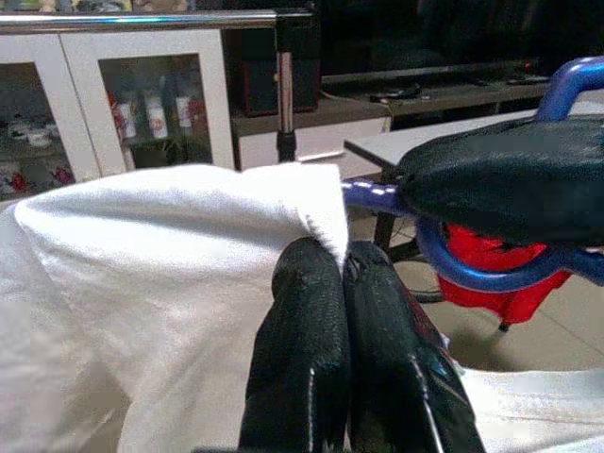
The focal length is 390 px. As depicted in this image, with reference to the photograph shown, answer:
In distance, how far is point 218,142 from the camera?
3.345ft

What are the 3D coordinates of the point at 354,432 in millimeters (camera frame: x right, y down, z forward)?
(8, 34, 64)

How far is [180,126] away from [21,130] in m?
0.37

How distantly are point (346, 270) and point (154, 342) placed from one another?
0.09 m

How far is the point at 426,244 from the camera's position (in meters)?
0.12

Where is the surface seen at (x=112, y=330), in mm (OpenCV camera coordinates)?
(-71, 38, 140)

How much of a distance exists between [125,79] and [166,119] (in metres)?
0.13

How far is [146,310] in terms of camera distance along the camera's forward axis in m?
0.13

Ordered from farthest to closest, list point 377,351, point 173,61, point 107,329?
point 173,61 → point 107,329 → point 377,351

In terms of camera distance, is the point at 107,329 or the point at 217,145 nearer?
the point at 107,329

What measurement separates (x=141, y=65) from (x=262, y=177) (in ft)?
3.14

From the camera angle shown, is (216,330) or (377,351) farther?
(216,330)

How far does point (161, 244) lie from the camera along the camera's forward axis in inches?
4.53

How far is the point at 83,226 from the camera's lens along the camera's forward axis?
0.12 meters

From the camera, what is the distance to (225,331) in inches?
4.86

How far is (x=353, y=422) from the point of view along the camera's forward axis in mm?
64

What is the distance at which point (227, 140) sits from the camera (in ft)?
3.35

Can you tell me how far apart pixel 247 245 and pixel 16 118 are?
1.08 meters

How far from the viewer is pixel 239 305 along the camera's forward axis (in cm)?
11.7

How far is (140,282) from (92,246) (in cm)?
1.9

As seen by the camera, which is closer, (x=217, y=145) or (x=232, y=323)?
(x=232, y=323)

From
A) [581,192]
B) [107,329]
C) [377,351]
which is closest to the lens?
[377,351]

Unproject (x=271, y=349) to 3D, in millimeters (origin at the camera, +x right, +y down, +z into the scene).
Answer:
(-6, 19, 61)
